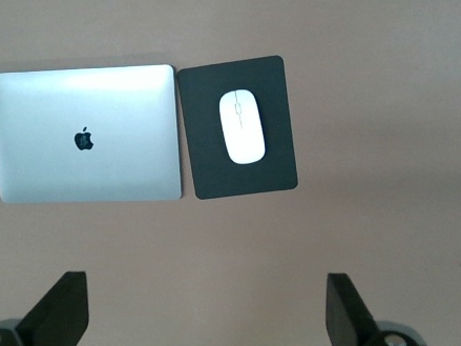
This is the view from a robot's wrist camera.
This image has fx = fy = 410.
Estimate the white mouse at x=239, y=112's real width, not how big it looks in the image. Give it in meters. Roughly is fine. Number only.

0.06

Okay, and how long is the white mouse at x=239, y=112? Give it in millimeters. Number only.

112

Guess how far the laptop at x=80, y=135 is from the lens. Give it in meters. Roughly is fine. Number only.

0.64

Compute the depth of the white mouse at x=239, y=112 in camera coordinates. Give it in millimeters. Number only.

613

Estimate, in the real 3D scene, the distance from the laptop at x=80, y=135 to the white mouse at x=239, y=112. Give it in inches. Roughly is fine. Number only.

10

